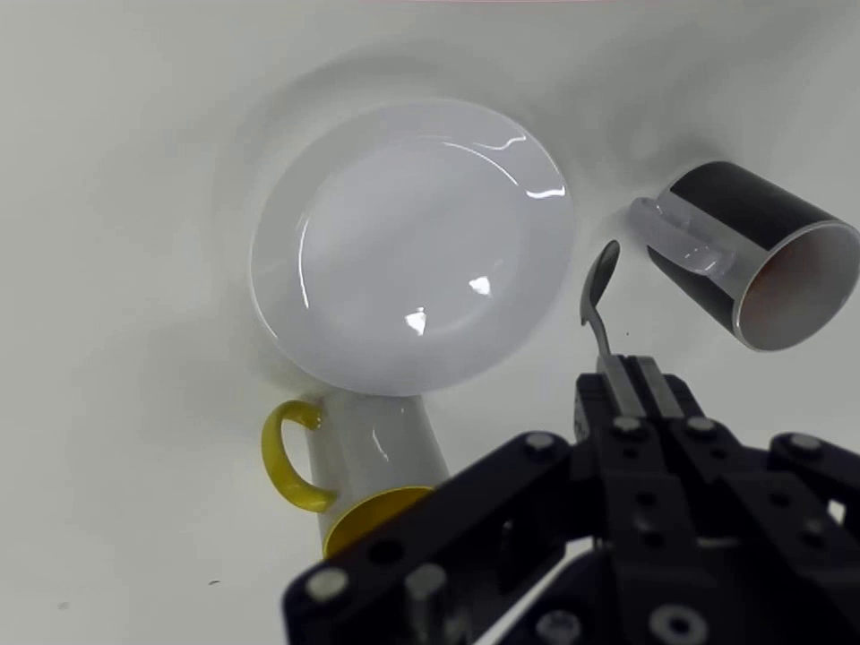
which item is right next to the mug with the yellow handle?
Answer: the white plate
So how far away from us is the plate at (408, 260) in this picture? No need to be exact.
Answer: Around 36 centimetres.
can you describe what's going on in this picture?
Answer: a black robotic gripper is reaching over a white surface, with a small metal spoon at its tips. around it are a round white dish and two mugs lying on their sides. one mug is white with a yellow handle and inside, and the other is black and white.
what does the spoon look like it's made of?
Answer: it looks like it's made of shiny metal.
Could you tell me the width of the dark mug at (744, 245)? No need to be exact.
Answer: Around 8 centimetres.
What is the maximum extent of the dark mug at (744, 245)? No need to be exact.
Answer: Around 13 centimetres.
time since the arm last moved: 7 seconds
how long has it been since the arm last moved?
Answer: 7 seconds
